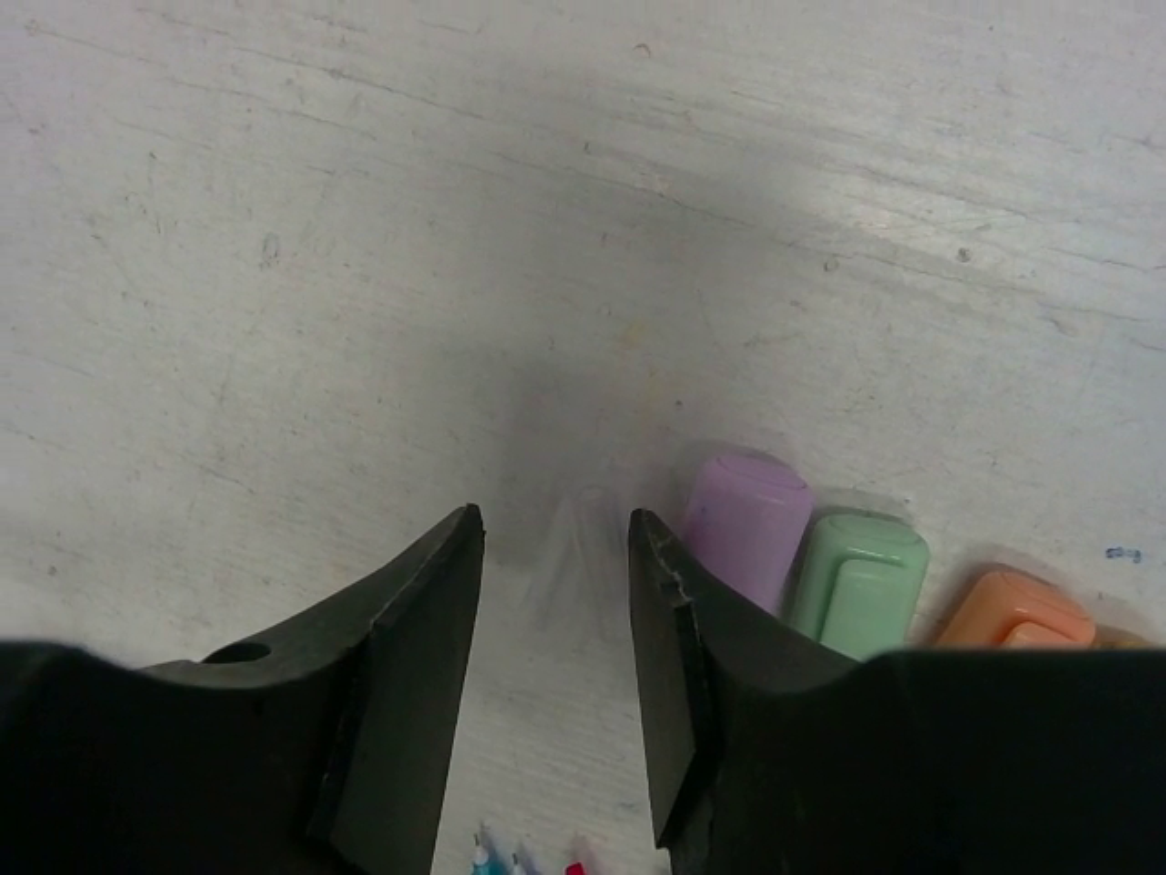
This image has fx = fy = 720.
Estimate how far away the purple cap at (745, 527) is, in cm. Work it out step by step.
Real size ≈ 2.4 cm
Edge pixels: (686, 507), (797, 545)
Apparent size = √((797 − 686)² + (545 − 507)²) = 117 px
Distance = focal length × real size / apparent size = 720 × 2.4 / 117 = 14.8 cm
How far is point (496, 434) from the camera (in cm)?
16.4
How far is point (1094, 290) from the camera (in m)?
0.134
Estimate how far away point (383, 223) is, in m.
0.154
